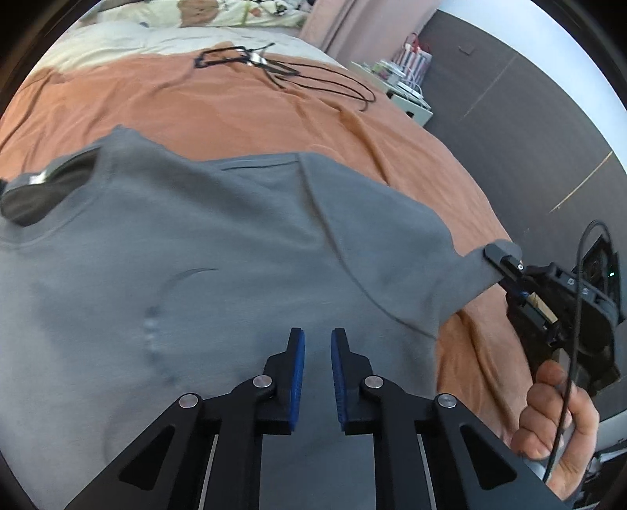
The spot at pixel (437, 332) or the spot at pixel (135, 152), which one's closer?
The spot at pixel (135, 152)
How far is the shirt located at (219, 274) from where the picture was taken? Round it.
15 cm
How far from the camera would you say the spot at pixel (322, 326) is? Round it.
16 cm
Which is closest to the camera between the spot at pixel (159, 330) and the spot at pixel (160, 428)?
The spot at pixel (160, 428)
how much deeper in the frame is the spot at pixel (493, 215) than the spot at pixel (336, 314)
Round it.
24 cm
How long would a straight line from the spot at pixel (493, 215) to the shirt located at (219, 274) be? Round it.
54 cm
